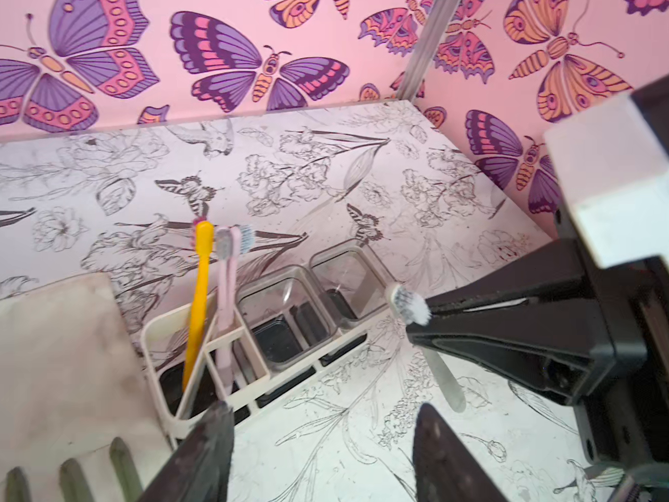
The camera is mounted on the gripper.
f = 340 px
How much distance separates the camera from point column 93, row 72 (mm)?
Its depth is about 474 mm.

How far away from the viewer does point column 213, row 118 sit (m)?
It's 0.631 m away.

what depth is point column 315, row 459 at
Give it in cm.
It's roughly 34.3 cm from the lens.

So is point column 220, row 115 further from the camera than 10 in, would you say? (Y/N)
Y

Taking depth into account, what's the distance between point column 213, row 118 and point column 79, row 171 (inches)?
Approximately 9.9 in.

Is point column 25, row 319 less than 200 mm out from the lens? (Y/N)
N

